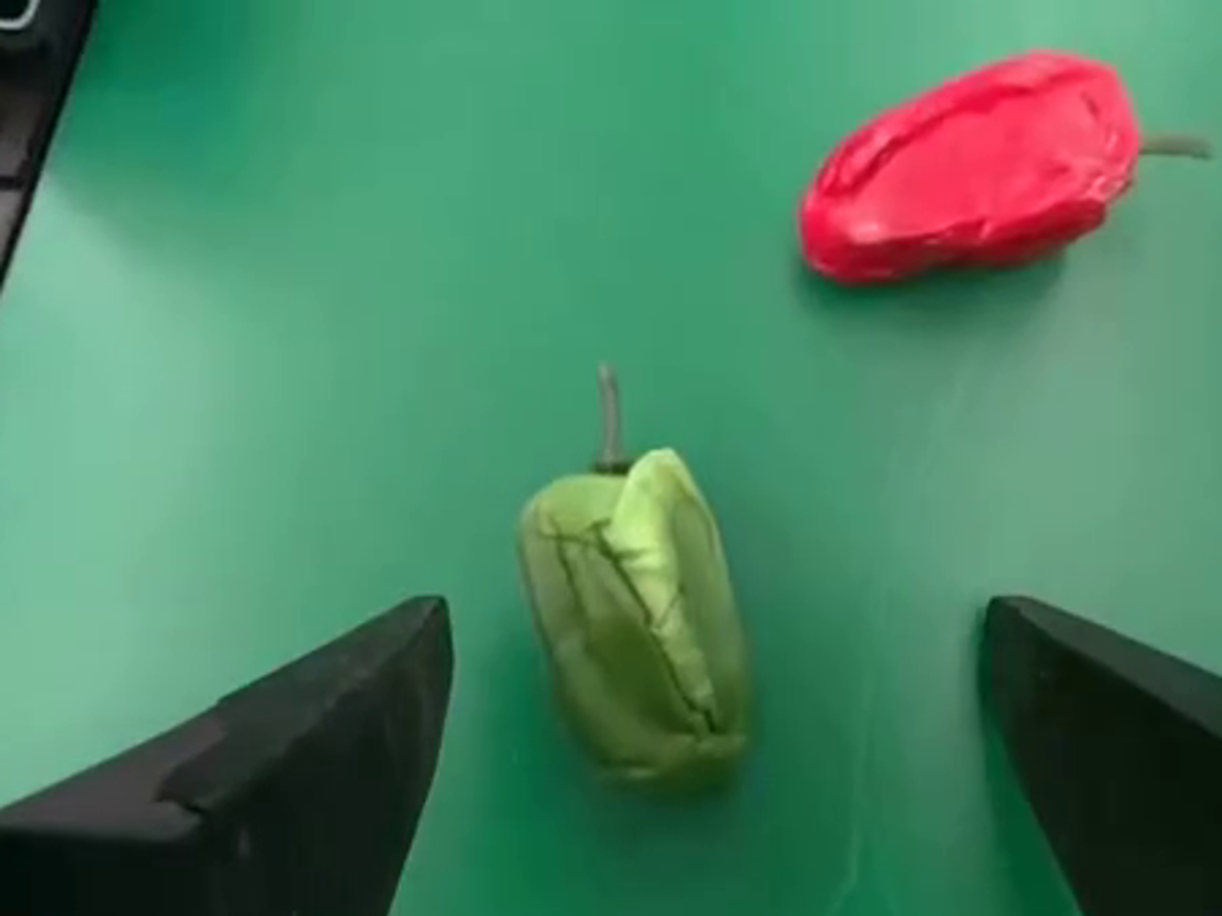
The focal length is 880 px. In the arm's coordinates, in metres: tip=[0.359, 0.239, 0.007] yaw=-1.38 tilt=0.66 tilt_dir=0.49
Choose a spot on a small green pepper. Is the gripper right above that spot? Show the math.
Small green pepper: pixel (638, 616)
Spot straight below the gripper: (726, 638)
Error right in the picture: about -0.009 m
Error up in the picture: about 0.002 m
Picture right, in the arm's axes = (cos(yaw), sin(yaw)) = (cos(-1.38), sin(-1.38)) = (0.190, -0.982)
Picture up, in the arm's axes = (-sin(yaw), cos(yaw)) = (0.982, 0.190)
Move = error right * picture right + error up * picture up = -0.009 * (0.190, -0.982) + 0.002 * (0.982, 0.190) = (0.000, 0.009) m
Target = tip + move = (0.359, 0.239) + (0.000, 0.009) = (0.359, 0.248) m
Length of the move = sqrt(0.000^2 + 0.009^2) = 0.009 m
Lined up (within 0.02 m)? 0.009 < 0.02, so yes
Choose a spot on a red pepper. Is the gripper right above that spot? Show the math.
Red pepper: pixel (974, 166)
Spot straight below the gripper: (726, 638)
Error right in the picture: about 0.033 m
Error up in the picture: about 0.057 m
Picture right, in the arm's axes = (cos(yaw), sin(yaw)) = (cos(-1.38), sin(-1.38)) = (0.190, -0.982)
Picture up, in the arm's axes = (-sin(yaw), cos(yaw)) = (0.982, 0.190)
Move = error right * picture right + error up * picture up = 0.033 * (0.190, -0.982) + 0.057 * (0.982, 0.190) = (0.062, -0.022) m
Target = tip + move = (0.359, 0.239) + (0.062, -0.022) = (0.421, 0.217) m
Length of the move = sqrt(0.062^2 + (-0.022)^2) = 0.066 m
Lined up (within 0.02 m)? 0.066 >= 0.02, so no
